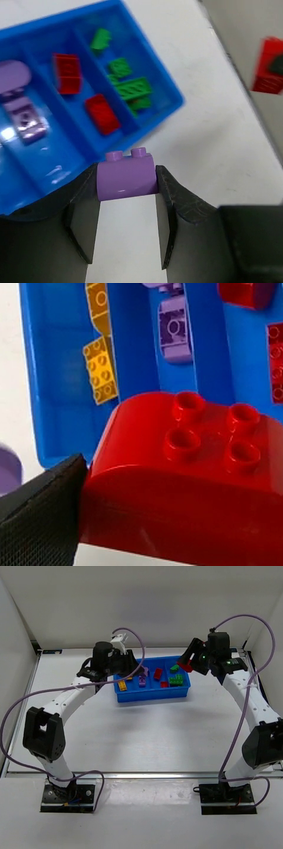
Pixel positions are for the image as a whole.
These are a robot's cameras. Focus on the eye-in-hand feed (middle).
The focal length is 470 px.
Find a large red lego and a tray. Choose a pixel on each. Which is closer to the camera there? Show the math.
Large red lego: pixel (189, 480), depth ≈ 11.9 cm
Tray: pixel (246, 366), depth ≈ 40.4 cm
Comparison: 11.9 < 40.4
Answer: large red lego
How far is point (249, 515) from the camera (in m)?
0.12
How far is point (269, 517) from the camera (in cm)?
12.4
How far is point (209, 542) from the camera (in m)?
0.13
